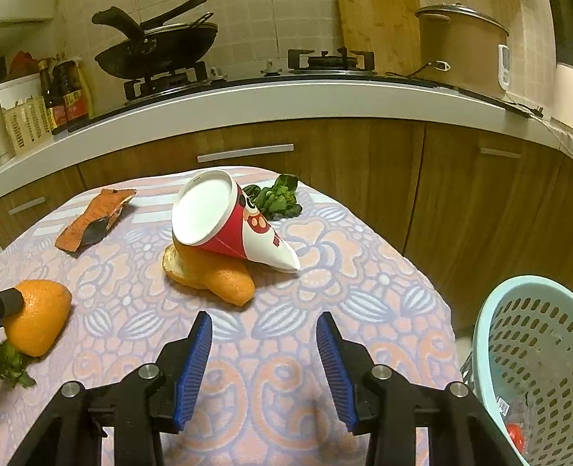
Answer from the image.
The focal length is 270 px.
Query: Which is the closer of the two, the peel seen at (40, 316) or the spot at (342, 217)?
Result: peel seen at (40, 316)
Query: What's the camera's distance to the spot at (159, 342) (centimeters)? Round it. Leave out the unit.
Result: 16
Query: Please estimate how far the spot at (264, 250) lies from the peel seen at (40, 316). Give it in centimeters. Round it. Leave out the unit.
Result: 18
